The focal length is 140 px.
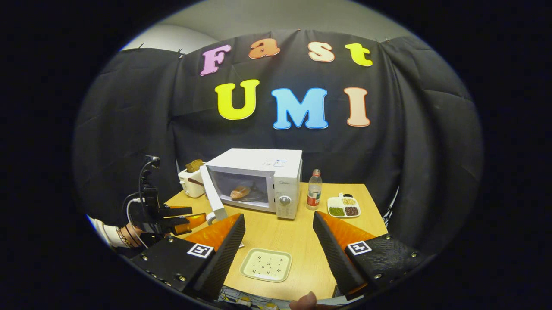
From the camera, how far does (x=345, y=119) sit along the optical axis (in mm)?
717

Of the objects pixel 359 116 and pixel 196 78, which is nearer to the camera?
pixel 359 116

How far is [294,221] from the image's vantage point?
520mm

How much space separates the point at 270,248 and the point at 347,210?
0.38 meters

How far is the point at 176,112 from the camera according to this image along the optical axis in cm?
87.5

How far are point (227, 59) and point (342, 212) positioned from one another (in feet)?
4.24

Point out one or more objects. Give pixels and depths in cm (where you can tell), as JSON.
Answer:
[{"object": "empty pale tray", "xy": [266, 264]}, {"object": "bottle", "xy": [314, 189], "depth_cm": 54.0}, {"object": "white microwave", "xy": [258, 178]}]

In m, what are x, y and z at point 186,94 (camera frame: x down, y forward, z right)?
(-0.589, 0.832, -0.727)

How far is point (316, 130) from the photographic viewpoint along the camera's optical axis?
78.1cm

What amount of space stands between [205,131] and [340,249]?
42.13 inches

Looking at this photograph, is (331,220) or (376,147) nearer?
(331,220)

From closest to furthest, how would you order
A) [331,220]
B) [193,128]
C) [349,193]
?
[331,220] → [349,193] → [193,128]

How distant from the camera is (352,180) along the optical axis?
810mm

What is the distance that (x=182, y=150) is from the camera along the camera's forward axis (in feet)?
3.04

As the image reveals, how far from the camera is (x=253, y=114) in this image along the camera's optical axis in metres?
0.83

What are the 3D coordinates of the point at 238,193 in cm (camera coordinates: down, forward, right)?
(18.7, 61.8, -17.8)

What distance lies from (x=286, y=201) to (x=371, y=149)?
0.66 meters

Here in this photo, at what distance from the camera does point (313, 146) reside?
815 millimetres
